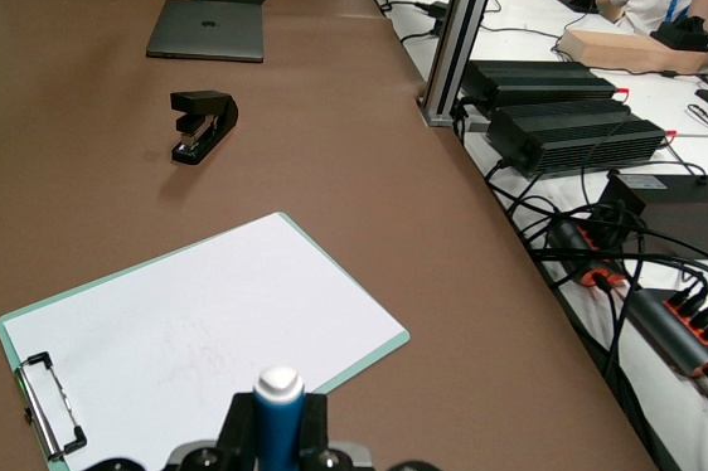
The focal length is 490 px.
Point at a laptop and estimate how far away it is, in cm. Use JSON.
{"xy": [200, 29], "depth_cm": 96.6}
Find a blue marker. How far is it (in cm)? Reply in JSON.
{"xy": [279, 392], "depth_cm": 14.0}
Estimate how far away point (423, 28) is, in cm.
115.9
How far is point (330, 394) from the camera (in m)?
0.411
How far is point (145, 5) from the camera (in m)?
1.073
